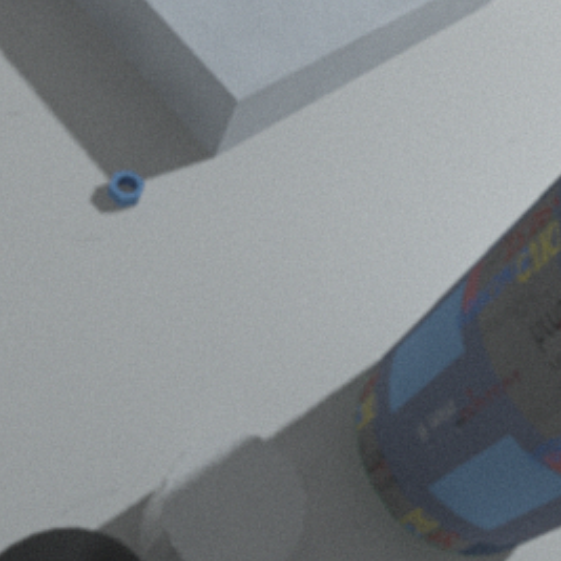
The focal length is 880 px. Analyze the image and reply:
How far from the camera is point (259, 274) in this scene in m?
0.27

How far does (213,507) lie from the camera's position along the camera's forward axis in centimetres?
20.6

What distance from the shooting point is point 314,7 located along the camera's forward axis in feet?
1.08

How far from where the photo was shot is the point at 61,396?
0.787ft
